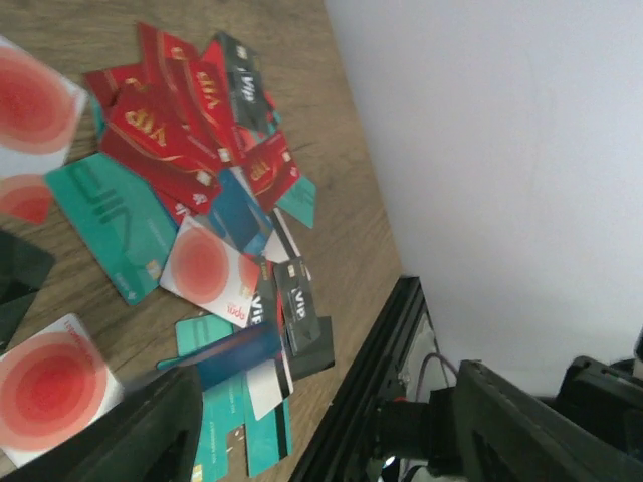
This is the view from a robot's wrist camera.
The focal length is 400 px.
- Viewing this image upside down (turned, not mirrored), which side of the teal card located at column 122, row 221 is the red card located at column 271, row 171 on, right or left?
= left
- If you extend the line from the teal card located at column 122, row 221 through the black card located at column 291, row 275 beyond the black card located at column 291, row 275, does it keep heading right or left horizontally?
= right
